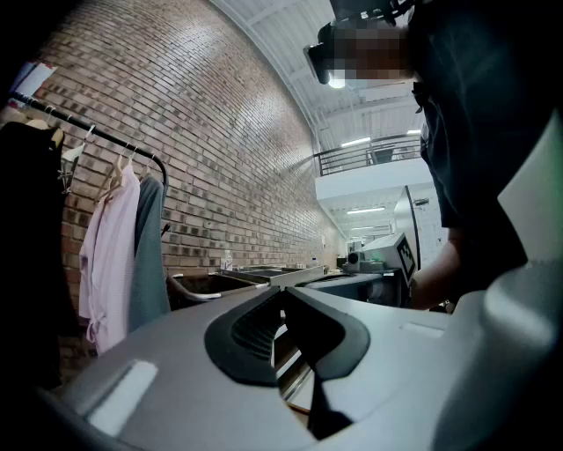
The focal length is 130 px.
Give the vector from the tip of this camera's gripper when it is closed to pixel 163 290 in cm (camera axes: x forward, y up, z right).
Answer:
(11.1, -9.5, -27.0)

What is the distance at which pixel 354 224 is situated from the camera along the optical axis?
4986 millimetres

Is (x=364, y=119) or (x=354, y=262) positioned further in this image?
(x=364, y=119)

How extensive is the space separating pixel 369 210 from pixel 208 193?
14.417ft

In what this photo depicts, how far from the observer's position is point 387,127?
135.64 inches

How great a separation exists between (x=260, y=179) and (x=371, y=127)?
5.226 m

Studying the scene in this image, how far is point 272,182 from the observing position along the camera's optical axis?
1.514m

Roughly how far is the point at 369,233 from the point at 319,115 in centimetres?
488.3

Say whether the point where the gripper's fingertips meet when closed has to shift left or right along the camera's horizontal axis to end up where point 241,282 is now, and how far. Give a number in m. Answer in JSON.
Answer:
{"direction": "left", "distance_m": 0.194}

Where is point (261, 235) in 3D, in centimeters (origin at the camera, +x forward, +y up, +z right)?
(126.1, -11.2, -18.2)

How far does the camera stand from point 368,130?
380.8 cm

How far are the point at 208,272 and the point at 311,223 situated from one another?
2.234m

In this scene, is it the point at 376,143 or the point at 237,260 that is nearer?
the point at 237,260

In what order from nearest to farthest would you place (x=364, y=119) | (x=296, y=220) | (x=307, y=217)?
(x=296, y=220) → (x=307, y=217) → (x=364, y=119)

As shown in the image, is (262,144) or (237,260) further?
(262,144)

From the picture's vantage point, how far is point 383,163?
95.94 inches

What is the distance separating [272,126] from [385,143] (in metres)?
3.084

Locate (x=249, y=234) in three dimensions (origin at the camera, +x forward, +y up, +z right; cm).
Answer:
(111.5, -9.2, -26.7)

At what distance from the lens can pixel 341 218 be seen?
4694mm

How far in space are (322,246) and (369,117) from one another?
4.741 metres

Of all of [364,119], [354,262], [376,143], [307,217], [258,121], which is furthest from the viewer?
[364,119]

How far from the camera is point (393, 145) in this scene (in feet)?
8.191

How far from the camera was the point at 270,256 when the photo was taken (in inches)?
52.77

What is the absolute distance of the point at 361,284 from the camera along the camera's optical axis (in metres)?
0.126

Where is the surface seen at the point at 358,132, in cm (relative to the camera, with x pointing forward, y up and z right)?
(396.1, 341.0, 289.9)

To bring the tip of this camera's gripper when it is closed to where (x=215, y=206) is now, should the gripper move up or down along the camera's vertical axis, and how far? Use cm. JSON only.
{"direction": "up", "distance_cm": 17.3}

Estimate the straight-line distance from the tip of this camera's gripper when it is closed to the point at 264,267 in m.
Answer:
1.047
